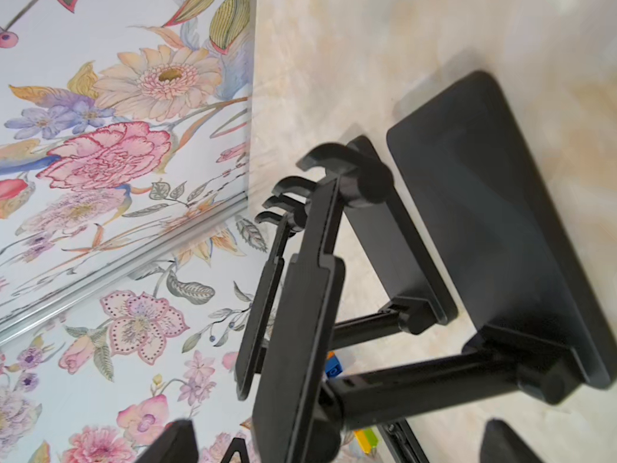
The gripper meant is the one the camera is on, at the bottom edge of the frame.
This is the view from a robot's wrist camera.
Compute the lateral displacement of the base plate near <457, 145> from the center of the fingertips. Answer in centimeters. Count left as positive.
-4.1
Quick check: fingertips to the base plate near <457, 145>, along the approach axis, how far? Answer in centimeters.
7.8
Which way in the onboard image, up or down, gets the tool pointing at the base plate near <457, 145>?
up
